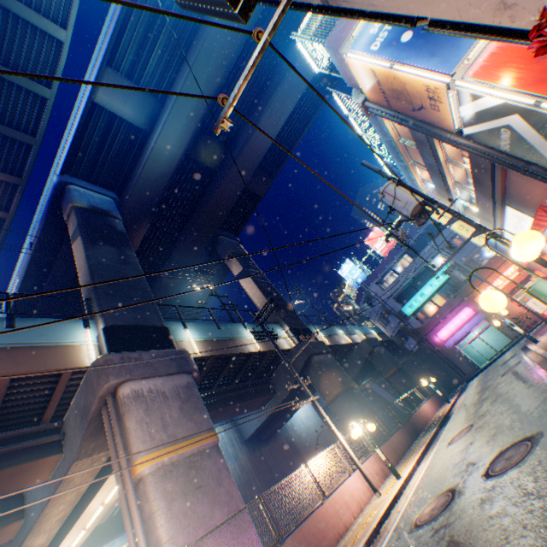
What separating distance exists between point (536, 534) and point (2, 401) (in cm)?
1415

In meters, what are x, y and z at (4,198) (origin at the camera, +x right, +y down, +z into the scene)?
(-18.15, -5.05, 18.47)

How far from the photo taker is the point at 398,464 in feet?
43.8

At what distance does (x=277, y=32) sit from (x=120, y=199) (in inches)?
734

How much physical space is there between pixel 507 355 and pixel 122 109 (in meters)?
35.0

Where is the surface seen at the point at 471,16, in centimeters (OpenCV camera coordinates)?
(186, -242, 258)

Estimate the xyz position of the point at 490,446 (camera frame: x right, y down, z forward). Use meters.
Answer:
(5.51, 4.40, 6.96)

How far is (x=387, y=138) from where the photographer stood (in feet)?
51.6

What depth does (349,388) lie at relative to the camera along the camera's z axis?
20297mm

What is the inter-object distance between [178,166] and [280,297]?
14.7m

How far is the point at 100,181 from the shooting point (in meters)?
21.8

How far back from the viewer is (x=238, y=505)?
9359 millimetres

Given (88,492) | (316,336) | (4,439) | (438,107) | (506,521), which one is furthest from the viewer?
(316,336)

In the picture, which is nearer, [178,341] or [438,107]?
[438,107]

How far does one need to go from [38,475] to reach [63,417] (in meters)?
2.14

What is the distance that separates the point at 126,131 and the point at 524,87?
2307 centimetres

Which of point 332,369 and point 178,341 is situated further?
point 332,369

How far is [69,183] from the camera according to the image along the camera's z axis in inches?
779

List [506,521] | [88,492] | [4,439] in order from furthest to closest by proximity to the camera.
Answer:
1. [88,492]
2. [4,439]
3. [506,521]

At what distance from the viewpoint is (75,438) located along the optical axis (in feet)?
34.8

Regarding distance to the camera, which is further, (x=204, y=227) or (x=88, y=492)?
(x=204, y=227)

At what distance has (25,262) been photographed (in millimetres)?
21969

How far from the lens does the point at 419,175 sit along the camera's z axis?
19.4 m
